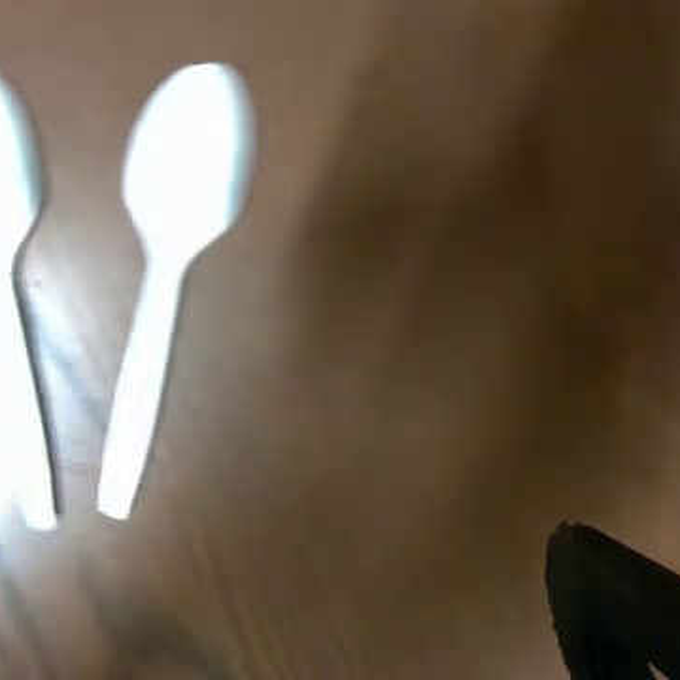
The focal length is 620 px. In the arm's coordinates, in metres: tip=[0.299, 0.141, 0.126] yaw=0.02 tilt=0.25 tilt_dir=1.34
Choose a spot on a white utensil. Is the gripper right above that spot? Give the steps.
White utensil: at (187, 163)
Spot straight below the gripper: (232, 355)
Offset right in the picture ≈ -0.015 m
Offset up in the picture ≈ 0.069 m
Picture right, in the arm's axes = (cos(yaw), sin(yaw)) = (cos(0.02), sin(0.02)) = (1.000, 0.020)
Picture up, in the arm's axes = (-sin(yaw), cos(yaw)) = (-0.020, 1.000)
Move = offset right * picture right + offset up * picture up = -0.015 * (1.000, 0.020) + 0.069 * (-0.020, 1.000) = (-0.016, 0.069) m
Target = tip + move = (0.299, 0.141) + (-0.016, 0.069) = (0.283, 0.210) m
Length of the move = sqrt((-0.016)^2 + 0.069^2) = 0.071 m
Lined up (within 0.02 m)? 0.071 >= 0.02, so no
